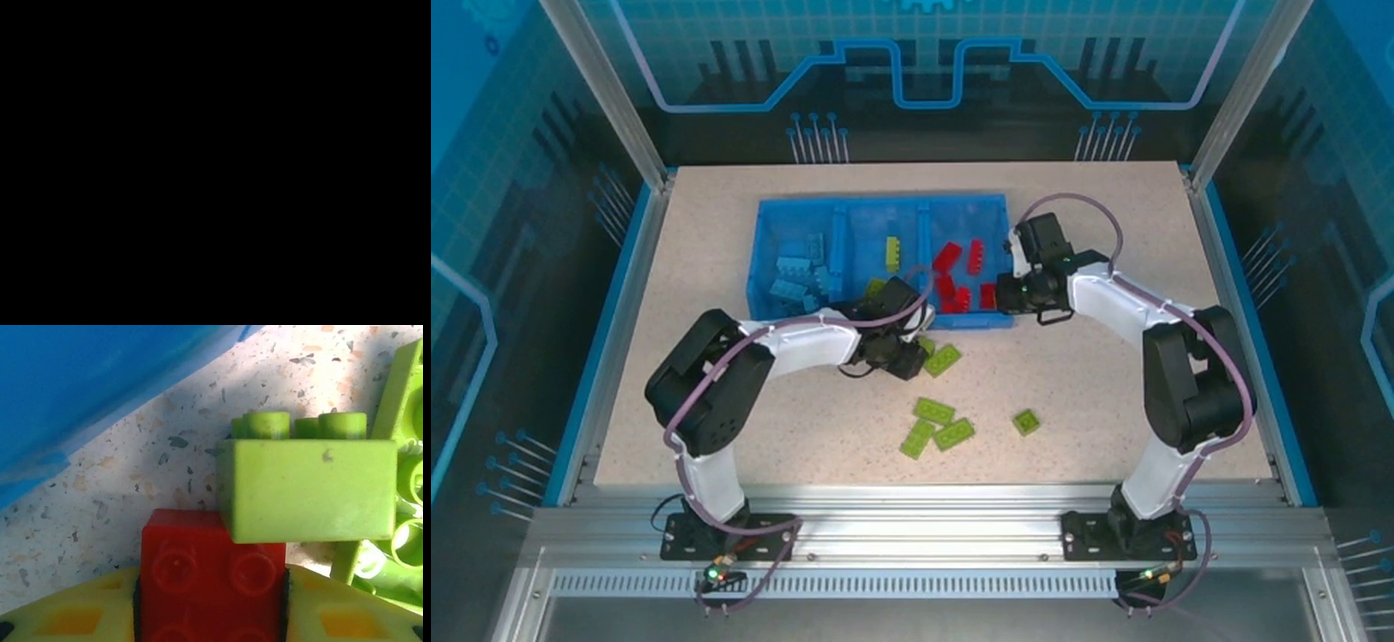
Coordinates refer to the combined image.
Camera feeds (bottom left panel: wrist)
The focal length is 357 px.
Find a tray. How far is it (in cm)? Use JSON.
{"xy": [51, 357], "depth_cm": 3.8}
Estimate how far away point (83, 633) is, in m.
0.062
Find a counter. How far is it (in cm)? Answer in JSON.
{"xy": [143, 457], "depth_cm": 9.4}
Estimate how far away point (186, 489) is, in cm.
9.6
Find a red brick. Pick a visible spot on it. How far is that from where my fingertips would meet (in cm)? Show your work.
Where the fingertips would meet: at (210, 586), depth ≈ 9.3 cm
Red brick: at (210, 576), depth ≈ 7.6 cm
Forward = object depth - fingertip depth = 7.6 - 9.3 = -1.7 cm
Right of the fingertips ≈ 0.0 cm
Down from the fingertips ≈ -0.8 cm
Distance = √(forward² + right² + down²) = √((-1.7)² + 0.0² + (-0.8)²) = 1.9 cm
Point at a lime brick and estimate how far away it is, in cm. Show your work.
Pixel: (308, 489)
Opposite edges: (307, 439), (307, 540)
Size in the image = 540 - 439 = 101 px
Physical size ≈ 1.9 cm
Distance from the camera = focal length × physical size / size in the image = 357 × 1.9 / 101 = 6.7 cm
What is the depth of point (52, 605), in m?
0.071
